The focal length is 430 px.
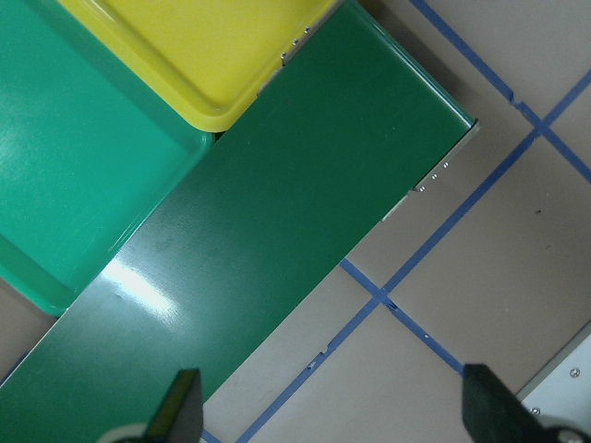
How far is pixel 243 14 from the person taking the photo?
415 mm

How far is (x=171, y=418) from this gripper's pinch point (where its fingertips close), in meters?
0.07

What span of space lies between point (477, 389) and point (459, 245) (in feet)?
1.11

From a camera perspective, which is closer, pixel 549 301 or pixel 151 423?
pixel 151 423

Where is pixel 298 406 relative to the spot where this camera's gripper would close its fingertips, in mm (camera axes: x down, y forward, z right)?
(147, 314, -10)

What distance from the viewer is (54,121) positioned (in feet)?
1.40

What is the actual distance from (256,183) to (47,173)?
22.7 centimetres

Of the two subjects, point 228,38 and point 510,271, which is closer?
point 228,38

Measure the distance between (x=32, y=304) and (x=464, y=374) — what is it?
0.46 m

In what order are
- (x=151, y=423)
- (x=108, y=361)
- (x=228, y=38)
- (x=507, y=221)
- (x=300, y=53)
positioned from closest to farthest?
(x=151, y=423) < (x=300, y=53) < (x=108, y=361) < (x=228, y=38) < (x=507, y=221)

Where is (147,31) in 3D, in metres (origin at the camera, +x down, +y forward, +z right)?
(-0.184, 0.415, -0.145)

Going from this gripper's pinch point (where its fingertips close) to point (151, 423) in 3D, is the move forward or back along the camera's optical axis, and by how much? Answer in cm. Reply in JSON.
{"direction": "back", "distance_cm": 4.8}

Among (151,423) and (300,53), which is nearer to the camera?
(151,423)

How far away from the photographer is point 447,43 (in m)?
0.42

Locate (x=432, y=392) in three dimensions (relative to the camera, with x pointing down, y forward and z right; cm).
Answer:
(18.9, 47.4, 14.9)

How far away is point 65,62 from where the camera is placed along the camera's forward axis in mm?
418

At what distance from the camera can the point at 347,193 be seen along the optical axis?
368 millimetres

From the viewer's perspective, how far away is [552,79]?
16.89 inches

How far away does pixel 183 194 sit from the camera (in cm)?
36.8

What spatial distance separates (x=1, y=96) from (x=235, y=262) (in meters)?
0.29

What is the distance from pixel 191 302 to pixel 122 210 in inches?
5.20

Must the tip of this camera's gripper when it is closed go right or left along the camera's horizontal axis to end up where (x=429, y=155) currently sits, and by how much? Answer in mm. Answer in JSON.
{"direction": "right", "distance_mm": 100}

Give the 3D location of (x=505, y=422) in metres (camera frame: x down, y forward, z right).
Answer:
(0.054, 0.114, 0.056)

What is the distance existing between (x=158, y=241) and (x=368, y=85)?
0.732 feet

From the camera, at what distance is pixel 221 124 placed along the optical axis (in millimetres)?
399

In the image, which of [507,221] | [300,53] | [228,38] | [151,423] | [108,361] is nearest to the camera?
[151,423]

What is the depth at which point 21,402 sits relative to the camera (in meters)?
0.39
